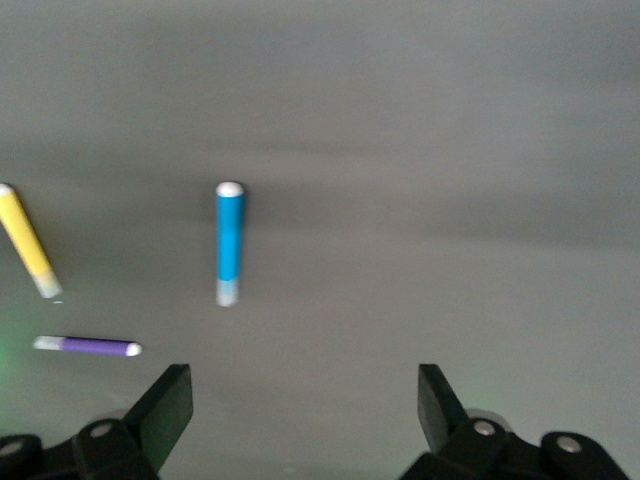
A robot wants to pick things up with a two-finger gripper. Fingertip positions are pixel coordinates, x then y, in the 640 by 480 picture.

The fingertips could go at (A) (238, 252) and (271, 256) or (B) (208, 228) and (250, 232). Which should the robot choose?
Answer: B

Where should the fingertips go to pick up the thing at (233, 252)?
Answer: [[208, 228], [252, 240]]

